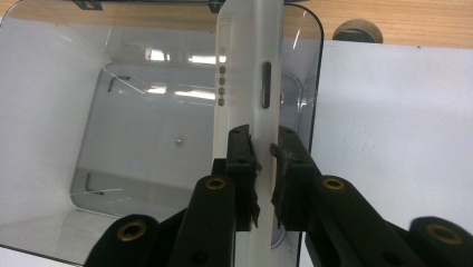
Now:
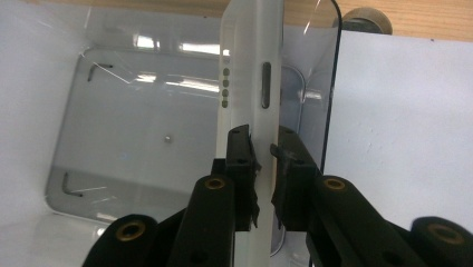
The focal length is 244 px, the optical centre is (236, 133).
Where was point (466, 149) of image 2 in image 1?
[455, 147]
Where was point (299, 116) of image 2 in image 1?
[297, 119]
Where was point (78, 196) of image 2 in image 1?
[99, 194]
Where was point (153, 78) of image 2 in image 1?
[164, 88]
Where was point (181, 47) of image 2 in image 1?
[190, 59]
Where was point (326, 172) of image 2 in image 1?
[325, 172]
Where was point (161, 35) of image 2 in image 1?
[171, 49]
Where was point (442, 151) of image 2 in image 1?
[431, 149]
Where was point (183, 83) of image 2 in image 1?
[192, 93]
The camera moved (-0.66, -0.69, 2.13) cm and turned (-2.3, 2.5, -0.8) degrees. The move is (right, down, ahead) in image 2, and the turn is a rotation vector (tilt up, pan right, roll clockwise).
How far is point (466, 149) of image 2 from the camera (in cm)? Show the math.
Same point in image 1: (455, 147)
Lens distortion: small
Corrected for the turn = (455, 147) rotated by (2.3, -2.5, 0.8) degrees = (436, 140)
Shift in x = 436 - 466 = -30 px
Pixels from centre = 436 - 236 = 200 px
Depth = (focal length * move right - pixels from centre * move ahead) / shift = (244 * (-0.66) - 200 * 2.13) / (-30) = (-161.04 - 426) / (-30) = -587.04 / (-30) = 19.6 cm
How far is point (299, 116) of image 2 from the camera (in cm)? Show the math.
Same point in image 1: (297, 119)
Lens distortion: small
Corrected for the turn = (297, 119) rotated by (2.3, -2.5, 0.8) degrees = (286, 110)
Shift in x = 286 - 299 = -13 px
Pixels from centre = 286 - 236 = 50 px
Depth = (focal length * move right - pixels from centre * move ahead) / shift = (244 * (-0.66) - 50 * 2.13) / (-13) = (-161.04 - 106.5) / (-13) = -267.54 / (-13) = 20.6 cm
